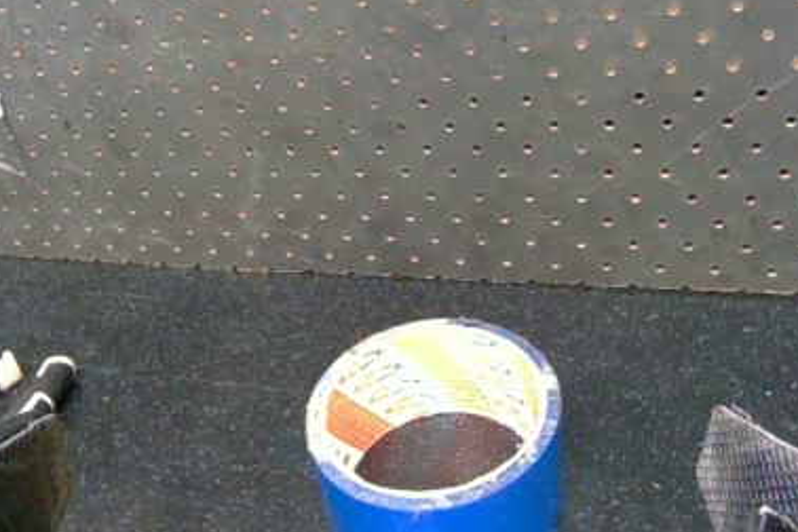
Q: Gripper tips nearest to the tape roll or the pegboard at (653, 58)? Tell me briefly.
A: The tape roll — that one's closer.
